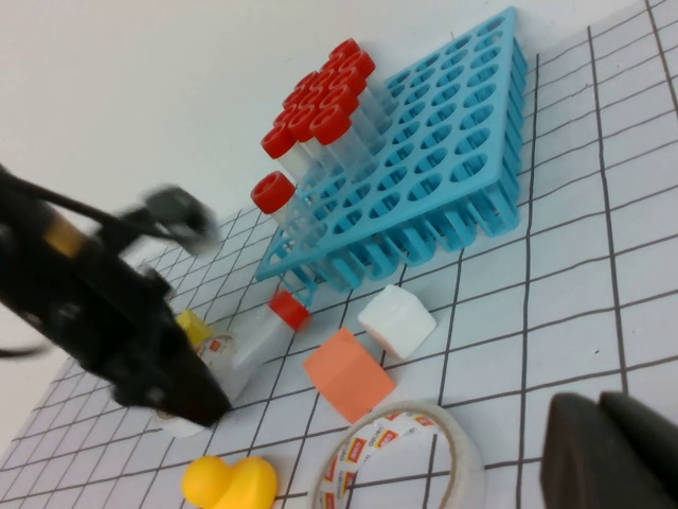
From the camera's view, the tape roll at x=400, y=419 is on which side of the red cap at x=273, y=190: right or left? Right
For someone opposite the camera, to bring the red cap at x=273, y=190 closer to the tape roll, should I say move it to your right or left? Left
